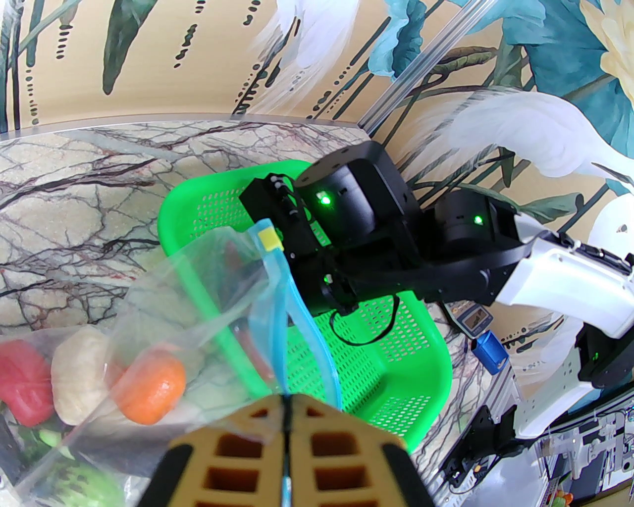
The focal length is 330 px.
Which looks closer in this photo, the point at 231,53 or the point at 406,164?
the point at 231,53

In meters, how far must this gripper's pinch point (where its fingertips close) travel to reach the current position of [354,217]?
0.15

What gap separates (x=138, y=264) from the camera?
1.147ft

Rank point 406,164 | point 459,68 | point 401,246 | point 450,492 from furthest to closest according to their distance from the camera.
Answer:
point 406,164 > point 459,68 > point 450,492 > point 401,246

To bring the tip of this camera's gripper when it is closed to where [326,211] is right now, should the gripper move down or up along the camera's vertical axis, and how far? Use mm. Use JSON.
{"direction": "up", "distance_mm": 68}

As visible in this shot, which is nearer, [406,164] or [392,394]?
[392,394]

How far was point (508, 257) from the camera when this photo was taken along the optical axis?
0.599ft

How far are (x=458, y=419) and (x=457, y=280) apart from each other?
45.2cm

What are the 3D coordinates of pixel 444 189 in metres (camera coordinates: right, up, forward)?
(0.388, 0.137, 0.751)

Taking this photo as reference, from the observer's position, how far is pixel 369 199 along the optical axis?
0.706 ft

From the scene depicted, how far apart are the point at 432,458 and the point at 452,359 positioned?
205mm

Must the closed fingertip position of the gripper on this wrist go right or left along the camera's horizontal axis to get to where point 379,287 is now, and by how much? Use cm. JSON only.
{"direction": "right", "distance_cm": 7.4}

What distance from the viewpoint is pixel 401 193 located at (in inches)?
8.60

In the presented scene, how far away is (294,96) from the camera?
2.100ft

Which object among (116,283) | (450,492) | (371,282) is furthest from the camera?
(450,492)

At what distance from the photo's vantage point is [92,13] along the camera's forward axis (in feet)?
0.89

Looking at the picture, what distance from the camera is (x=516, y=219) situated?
0.690ft

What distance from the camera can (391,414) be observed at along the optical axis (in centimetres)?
36.6

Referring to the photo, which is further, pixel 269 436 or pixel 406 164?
pixel 406 164

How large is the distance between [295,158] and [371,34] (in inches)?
12.21

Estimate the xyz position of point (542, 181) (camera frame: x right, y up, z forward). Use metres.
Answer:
(0.563, 0.138, 0.549)

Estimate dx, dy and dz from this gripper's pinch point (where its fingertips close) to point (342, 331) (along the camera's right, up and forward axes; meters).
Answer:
(0.079, -0.074, 0.350)

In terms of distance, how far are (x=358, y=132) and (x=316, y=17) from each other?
0.37 m

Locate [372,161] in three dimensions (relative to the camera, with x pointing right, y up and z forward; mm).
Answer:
(53, 53, 202)

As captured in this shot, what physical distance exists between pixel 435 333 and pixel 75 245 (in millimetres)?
456

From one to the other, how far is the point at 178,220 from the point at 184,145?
0.23 m

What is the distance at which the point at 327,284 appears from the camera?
0.27 m
